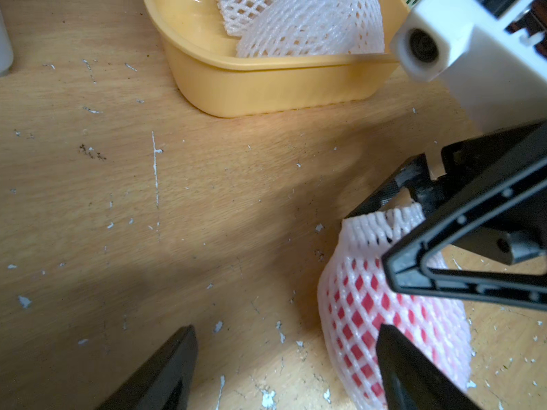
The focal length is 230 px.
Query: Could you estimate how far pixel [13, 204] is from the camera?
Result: That's 5.8 inches.
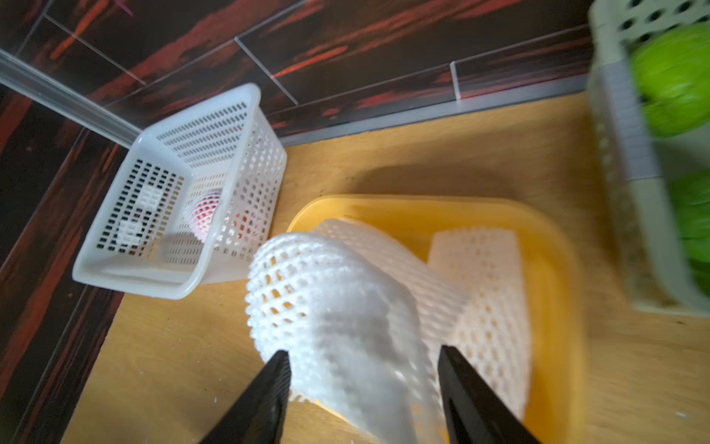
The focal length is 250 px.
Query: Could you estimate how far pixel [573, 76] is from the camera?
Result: That's 10.2 inches.
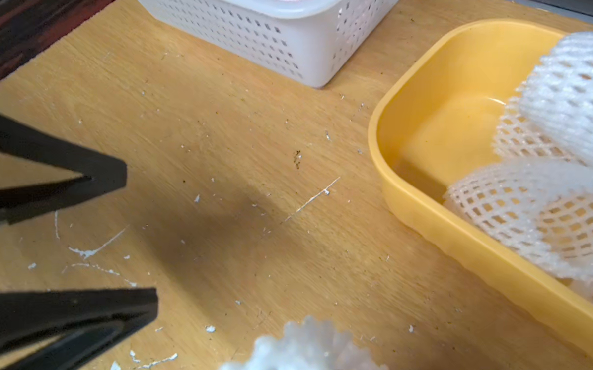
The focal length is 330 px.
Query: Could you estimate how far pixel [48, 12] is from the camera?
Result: That's 21.1 inches.
